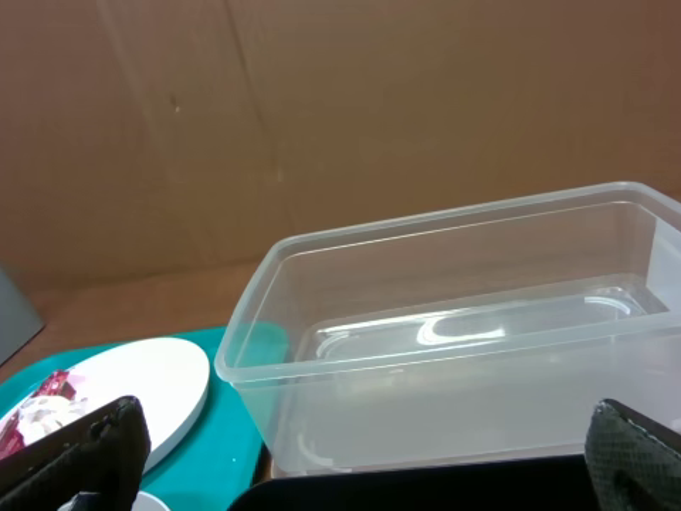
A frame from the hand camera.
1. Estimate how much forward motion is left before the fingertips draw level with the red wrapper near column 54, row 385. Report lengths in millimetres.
245 mm
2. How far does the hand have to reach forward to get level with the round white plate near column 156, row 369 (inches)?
11.0 in
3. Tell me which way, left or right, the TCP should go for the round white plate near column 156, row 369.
left
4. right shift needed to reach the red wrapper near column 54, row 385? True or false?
false
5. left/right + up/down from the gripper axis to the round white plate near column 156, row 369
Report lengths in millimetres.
left: 201 mm and down: 212 mm
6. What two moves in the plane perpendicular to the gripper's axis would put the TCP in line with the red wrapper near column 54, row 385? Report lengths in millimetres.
left: 277 mm and down: 203 mm
